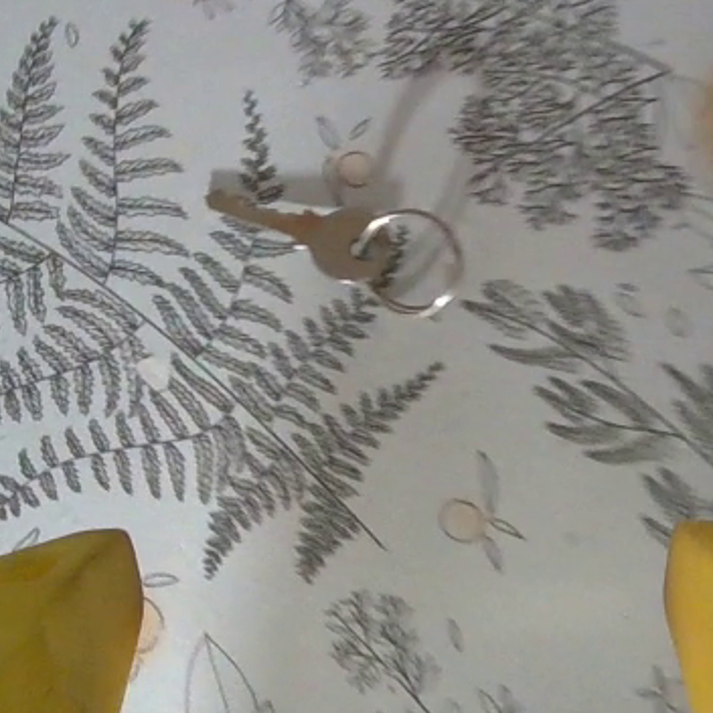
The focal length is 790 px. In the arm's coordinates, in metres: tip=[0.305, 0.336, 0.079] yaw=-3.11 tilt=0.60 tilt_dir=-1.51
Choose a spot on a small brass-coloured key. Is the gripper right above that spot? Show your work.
Small brass-coloured key: pixel (292, 225)
Spot straight below the gripper: (409, 496)
Error right in the picture: about -0.022 m
Error up in the picture: about 0.054 m
Picture right, in the arm's axes = (cos(yaw), sin(yaw)) = (cos(-3.11), sin(-3.11)) = (-1.000, -0.032)
Picture up, in the arm's axes = (-sin(yaw), cos(yaw)) = (0.032, -1.000)
Move = error right * picture right + error up * picture up = -0.022 * (-1.000, -0.032) + 0.054 * (0.032, -1.000) = (0.024, -0.053) m
Goal = tip + move = (0.305, 0.336) + (0.024, -0.053) = (0.329, 0.283) m
Length of the move = sqrt(0.024^2 + (-0.053)^2) = 0.058 m
Lined up (within 0.02 m)? 0.058 >= 0.02, so no
